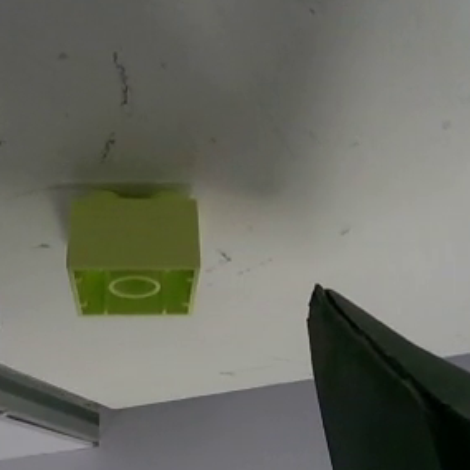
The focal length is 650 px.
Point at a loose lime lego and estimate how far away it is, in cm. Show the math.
Position in the image: (133, 254)
Opposite edges: (67, 250), (199, 250)
Size in the image = 199 - 67 = 132 px
Real size ~ 3.2 cm
Depth = focal length * real size / size in the image = 650 * 3.2 / 132 = 15.8 cm
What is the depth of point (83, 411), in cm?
43.2
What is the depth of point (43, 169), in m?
0.158
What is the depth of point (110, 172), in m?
0.160
